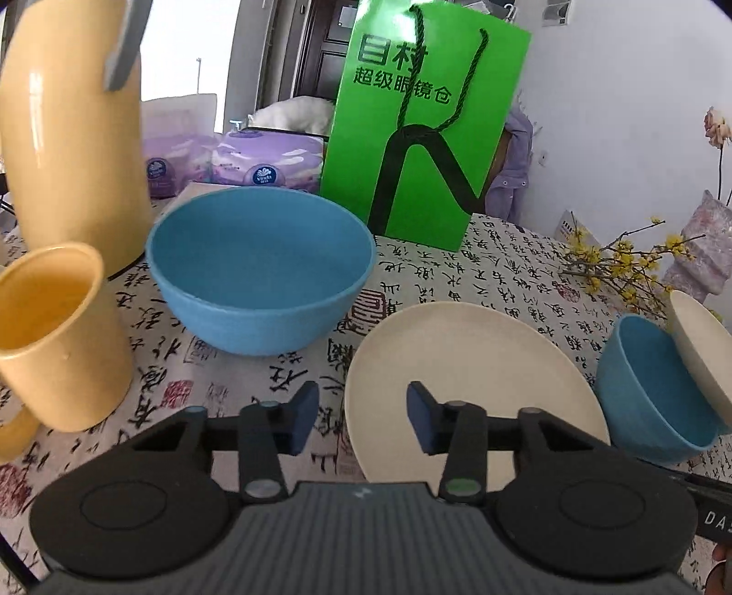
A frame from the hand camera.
Relative to the camera, the blue bowl located at 260,270 sits at a depth of 10.4 inches.
The Euclidean distance from the cream plate located at 471,379 to the green paper bag located at 421,118 measures 9.7 inches.
In this image, the depth of the green paper bag located at 421,118 is roughly 11.7 inches.
Of the pair point 576,185 and the cream plate located at 471,379, the one farther out is point 576,185.
